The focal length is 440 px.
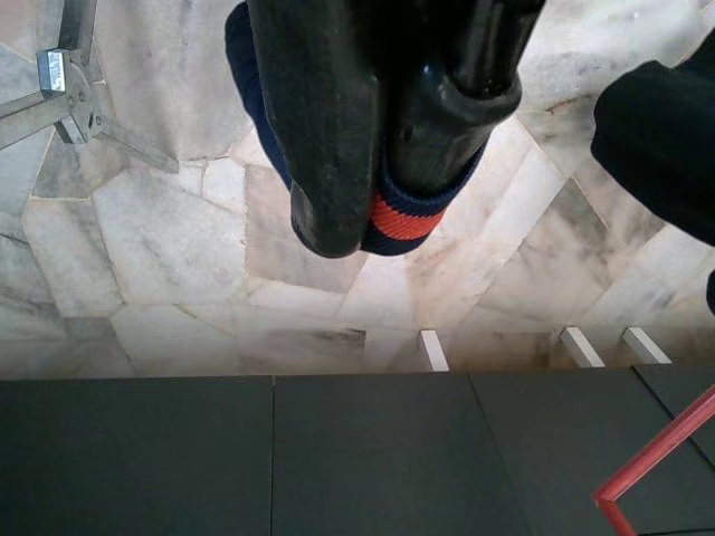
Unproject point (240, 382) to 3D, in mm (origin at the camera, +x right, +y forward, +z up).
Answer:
(-209, 805, -190)

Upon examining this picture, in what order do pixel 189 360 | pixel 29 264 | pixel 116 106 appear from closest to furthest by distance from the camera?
pixel 116 106
pixel 29 264
pixel 189 360

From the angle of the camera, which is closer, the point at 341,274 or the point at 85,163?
the point at 85,163

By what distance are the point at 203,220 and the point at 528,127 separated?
639 millimetres

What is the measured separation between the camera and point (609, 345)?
123.8 centimetres

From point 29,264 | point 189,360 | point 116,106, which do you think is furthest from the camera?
point 189,360

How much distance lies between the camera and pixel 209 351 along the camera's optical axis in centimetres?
107.1

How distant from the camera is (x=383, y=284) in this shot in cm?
101.9

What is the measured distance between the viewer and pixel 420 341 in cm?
112.0

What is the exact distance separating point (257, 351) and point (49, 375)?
48.3 cm

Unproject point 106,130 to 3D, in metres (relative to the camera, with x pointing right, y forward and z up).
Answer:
(-0.301, 0.534, 0.176)

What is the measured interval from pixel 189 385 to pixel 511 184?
722mm

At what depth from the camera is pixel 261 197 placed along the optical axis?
849mm

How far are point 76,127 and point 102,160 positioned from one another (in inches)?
14.95

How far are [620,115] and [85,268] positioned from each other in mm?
1000

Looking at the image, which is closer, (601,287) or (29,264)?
(29,264)

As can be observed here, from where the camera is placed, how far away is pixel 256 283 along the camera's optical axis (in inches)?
38.08

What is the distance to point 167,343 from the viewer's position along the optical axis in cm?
103.5

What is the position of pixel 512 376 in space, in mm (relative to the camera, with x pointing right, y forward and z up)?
(311, 896, -201)

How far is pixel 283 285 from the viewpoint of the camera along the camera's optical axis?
98.2 centimetres

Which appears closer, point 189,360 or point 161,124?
point 161,124

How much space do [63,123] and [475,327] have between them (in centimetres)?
96.4

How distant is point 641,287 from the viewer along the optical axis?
3.640 feet
